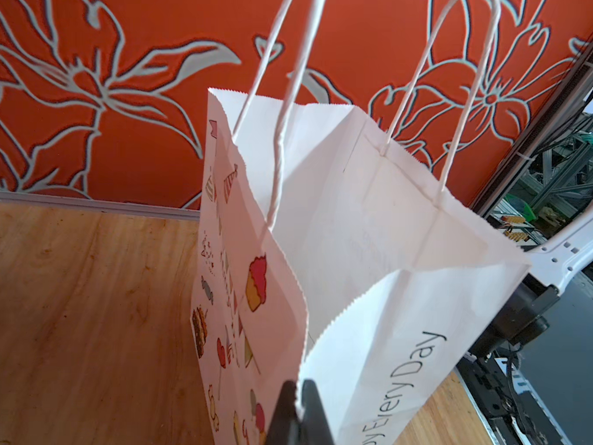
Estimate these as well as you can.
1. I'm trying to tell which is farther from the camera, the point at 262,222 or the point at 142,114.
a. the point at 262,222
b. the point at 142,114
b
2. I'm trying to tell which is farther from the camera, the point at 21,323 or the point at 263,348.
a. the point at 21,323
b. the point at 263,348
a
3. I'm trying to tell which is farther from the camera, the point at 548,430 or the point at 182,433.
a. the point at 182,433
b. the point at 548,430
b
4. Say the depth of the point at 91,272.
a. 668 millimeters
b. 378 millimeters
b
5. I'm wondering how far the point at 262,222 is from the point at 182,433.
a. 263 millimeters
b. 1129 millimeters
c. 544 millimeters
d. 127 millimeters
a
